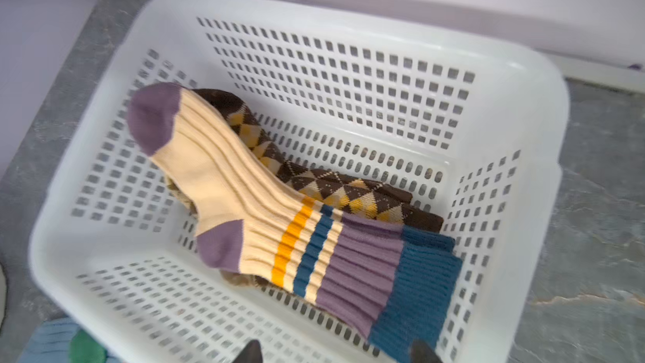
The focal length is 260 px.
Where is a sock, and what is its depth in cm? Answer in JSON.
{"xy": [271, 233], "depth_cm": 22.8}
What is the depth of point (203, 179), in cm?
24.1
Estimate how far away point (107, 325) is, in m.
0.19
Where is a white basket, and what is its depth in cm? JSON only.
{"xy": [434, 111], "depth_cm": 19.8}
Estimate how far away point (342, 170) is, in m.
0.27
